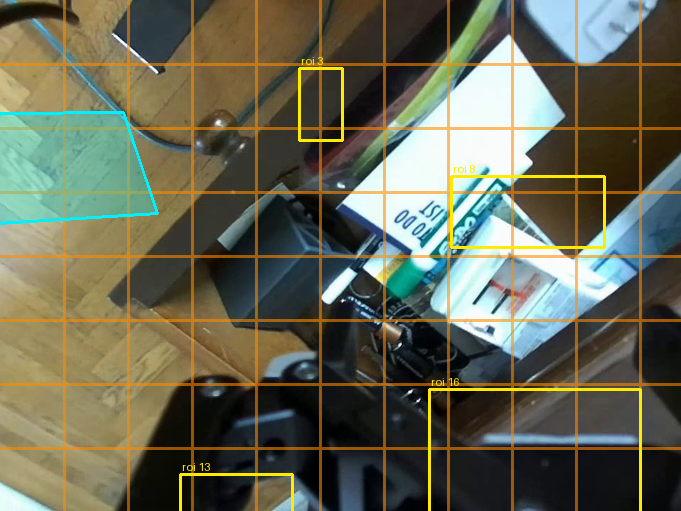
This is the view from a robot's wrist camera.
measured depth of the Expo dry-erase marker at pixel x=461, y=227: 13 inches
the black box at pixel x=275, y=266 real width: 3 inches
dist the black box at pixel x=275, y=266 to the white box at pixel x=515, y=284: 6 inches
